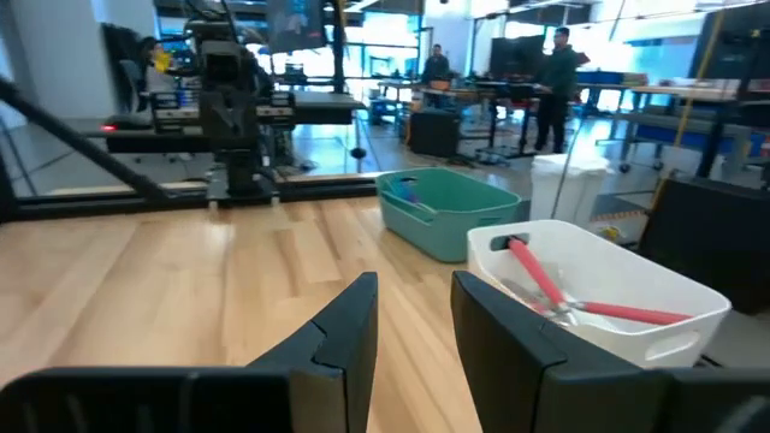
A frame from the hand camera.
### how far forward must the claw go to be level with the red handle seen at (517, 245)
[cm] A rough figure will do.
31 cm

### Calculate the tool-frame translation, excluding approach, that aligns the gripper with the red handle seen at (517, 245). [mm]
142 mm to the right / 128 mm down

